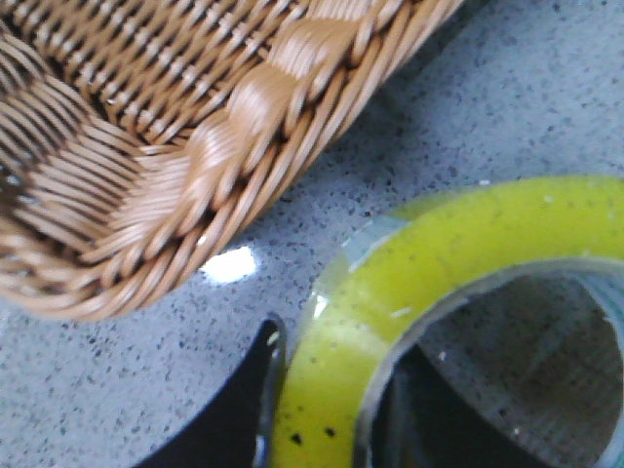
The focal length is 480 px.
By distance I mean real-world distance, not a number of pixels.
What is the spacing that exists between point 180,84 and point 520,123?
0.123 metres

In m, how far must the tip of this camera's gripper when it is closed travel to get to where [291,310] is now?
0.063

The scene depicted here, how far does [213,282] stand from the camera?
0.180 metres

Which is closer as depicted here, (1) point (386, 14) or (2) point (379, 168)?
(1) point (386, 14)

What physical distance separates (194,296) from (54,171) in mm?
68

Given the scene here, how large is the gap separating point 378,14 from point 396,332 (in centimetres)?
7.5

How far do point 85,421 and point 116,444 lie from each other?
1.4 cm

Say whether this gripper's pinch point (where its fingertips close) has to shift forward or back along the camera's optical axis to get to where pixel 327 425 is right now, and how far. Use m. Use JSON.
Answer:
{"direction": "back", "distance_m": 0.034}

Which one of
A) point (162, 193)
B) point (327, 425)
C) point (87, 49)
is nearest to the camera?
point (327, 425)

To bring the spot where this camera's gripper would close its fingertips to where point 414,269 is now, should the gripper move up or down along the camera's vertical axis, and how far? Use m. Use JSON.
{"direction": "up", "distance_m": 0.024}

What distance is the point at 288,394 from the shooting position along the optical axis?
0.085m

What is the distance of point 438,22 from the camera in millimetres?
112

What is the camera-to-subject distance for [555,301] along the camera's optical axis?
178 mm

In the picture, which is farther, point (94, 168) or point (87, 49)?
point (87, 49)

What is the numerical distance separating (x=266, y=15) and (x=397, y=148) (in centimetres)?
6.6

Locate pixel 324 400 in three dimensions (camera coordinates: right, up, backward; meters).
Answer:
(0.001, -0.031, -0.084)

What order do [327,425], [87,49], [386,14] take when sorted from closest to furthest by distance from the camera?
[327,425], [386,14], [87,49]

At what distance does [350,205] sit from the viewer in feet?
0.586

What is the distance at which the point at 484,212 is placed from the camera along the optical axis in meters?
0.080

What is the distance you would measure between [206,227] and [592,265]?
0.079 meters

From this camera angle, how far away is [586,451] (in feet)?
0.586

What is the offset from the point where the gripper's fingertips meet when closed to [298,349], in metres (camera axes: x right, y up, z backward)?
(-0.004, 0.009, 0.032)

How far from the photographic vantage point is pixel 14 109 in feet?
0.455

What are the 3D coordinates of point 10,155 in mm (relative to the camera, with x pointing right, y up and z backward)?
(-81, 18, -127)

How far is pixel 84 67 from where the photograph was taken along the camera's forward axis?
0.165 metres

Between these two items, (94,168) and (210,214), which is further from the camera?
(94,168)

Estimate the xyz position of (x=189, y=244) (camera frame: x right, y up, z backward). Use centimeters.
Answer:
(-3.0, -0.5, -11.2)
